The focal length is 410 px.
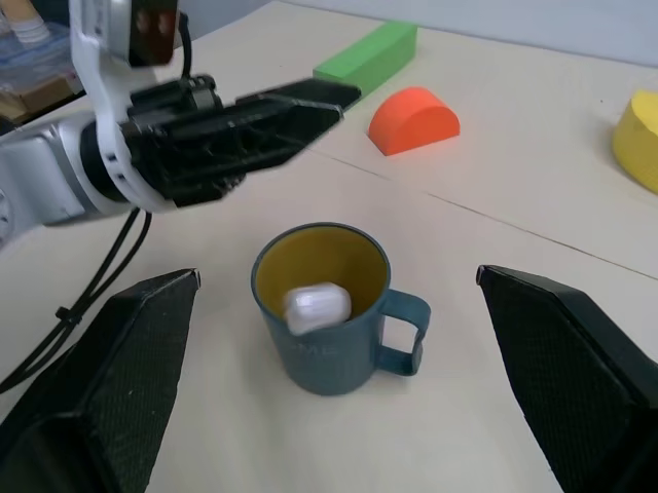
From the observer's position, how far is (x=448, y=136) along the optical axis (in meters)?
0.460

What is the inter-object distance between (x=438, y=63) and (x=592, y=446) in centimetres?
62.1

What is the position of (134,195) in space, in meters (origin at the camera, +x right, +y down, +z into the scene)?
(-0.095, -0.025, 0.202)

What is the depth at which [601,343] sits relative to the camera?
0.064 meters

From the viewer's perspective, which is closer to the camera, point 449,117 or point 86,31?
point 86,31

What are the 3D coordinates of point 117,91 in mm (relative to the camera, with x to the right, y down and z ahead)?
(-96, -72, 187)

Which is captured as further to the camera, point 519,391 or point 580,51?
point 580,51

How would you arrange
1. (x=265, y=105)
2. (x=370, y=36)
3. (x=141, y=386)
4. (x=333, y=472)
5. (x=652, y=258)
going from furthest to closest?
1. (x=370, y=36)
2. (x=652, y=258)
3. (x=333, y=472)
4. (x=265, y=105)
5. (x=141, y=386)

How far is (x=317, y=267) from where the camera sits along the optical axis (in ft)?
0.863

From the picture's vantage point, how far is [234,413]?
0.271 metres

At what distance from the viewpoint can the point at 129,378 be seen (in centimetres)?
6.5

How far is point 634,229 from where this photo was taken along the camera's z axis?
0.353 metres

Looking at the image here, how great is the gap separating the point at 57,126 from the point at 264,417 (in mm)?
209

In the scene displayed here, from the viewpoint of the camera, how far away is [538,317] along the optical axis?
7.8 cm

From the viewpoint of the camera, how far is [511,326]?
0.292ft

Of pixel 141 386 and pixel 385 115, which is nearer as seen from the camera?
pixel 141 386

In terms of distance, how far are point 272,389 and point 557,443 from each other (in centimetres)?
23.1

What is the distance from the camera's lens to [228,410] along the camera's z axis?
0.895 feet

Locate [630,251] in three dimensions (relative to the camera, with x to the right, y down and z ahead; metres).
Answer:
(0.258, 0.004, 0.338)

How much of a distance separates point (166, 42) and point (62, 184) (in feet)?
0.296

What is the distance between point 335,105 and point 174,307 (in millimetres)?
104

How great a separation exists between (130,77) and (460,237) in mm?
281

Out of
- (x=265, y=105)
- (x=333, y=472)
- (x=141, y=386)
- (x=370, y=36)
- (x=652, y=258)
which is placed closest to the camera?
(x=141, y=386)
